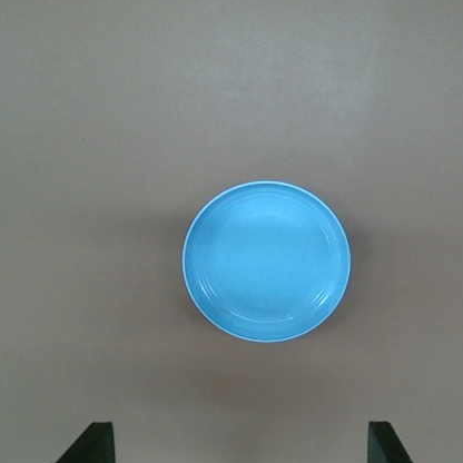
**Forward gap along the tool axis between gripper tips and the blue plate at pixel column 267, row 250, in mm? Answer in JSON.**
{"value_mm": 366}

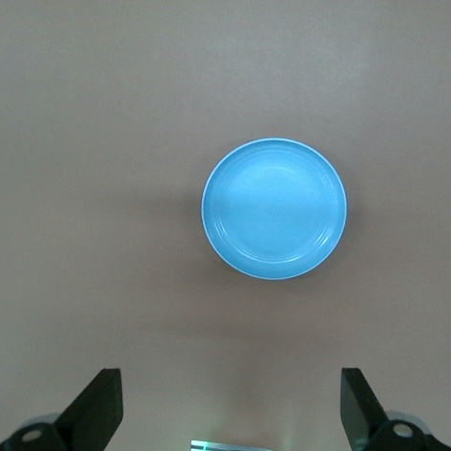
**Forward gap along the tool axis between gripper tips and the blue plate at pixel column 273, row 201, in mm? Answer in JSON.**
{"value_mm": 368}

